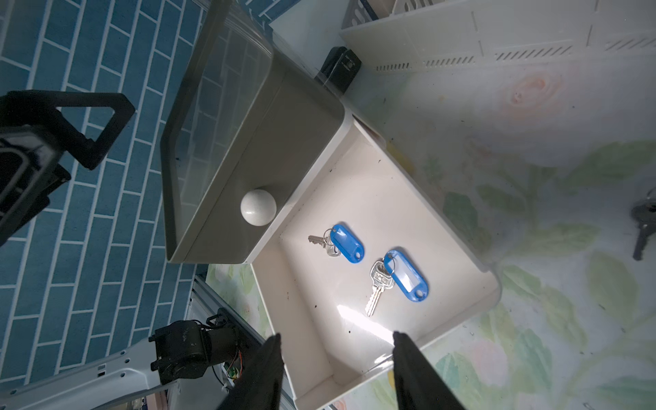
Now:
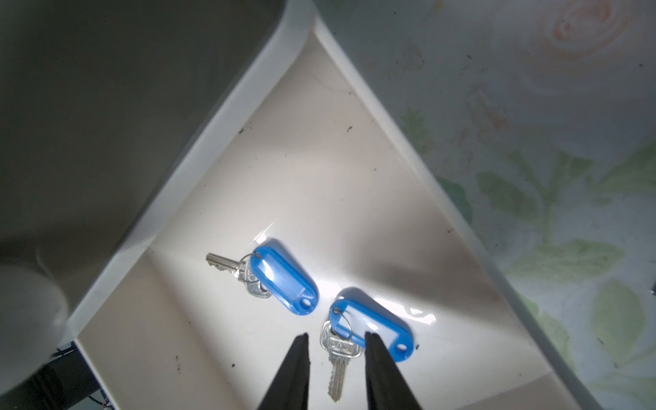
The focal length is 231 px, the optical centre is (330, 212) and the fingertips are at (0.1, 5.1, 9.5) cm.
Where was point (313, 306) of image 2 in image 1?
[362, 257]
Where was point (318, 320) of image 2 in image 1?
[364, 264]
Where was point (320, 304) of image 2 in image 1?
[365, 255]
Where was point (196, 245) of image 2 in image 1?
[302, 231]
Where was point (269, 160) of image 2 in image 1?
[342, 182]
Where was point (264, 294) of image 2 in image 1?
[336, 254]
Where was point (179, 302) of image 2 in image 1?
[290, 267]
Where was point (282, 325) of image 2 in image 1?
[345, 272]
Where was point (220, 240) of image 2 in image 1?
[315, 227]
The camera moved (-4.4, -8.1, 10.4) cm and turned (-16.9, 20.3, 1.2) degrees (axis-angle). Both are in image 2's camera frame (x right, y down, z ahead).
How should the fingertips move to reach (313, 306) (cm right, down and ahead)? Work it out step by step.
Match in image 1: (362, 257)
Lens distortion: small
Without the rotation = (362, 257) rotated by (16.9, -20.3, -1.2) degrees = (279, 188)
Shift in y = 188 - 306 = -118 px
Pixels from centre = 188 - 212 = -24 px
Depth = (focal length × move down - pixels from centre × move ahead) / shift = (231 × (-8.1) - (-24) × 10.4) / (-118) = (-1871.1 - (-249.6)) / (-118) = -1621.5 / (-118) = 13.7 cm
Right of the camera ≈ -1.0 cm
Down from the camera ≈ 5.2 cm
From the fingertips = (right, down, depth) - fingertips = (-1.0, 5.2, 13.7) - (0.1, 5.1, 9.5) = (-1.1, 0.1, 4.2) cm
Between the fingers? no
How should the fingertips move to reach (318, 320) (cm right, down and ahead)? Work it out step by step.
Match in image 1: (364, 264)
Lens distortion: small
Without the rotation = (364, 264) rotated by (16.9, -20.3, -1.2) degrees = (281, 195)
Shift in y = 195 - 320 = -125 px
Pixels from centre = 195 - 212 = -17 px
Depth = (focal length × move down - pixels from centre × move ahead) / shift = (231 × (-8.1) - (-17) × 10.4) / (-125) = (-1871.1 - (-176.8)) / (-125) = -1694.3 / (-125) = 13.6 cm
Right of the camera ≈ -0.7 cm
Down from the camera ≈ 5.9 cm
From the fingertips = (right, down, depth) - fingertips = (-0.7, 5.9, 13.6) - (0.1, 5.1, 9.5) = (-0.8, 0.8, 4.1) cm
Between the fingers? no
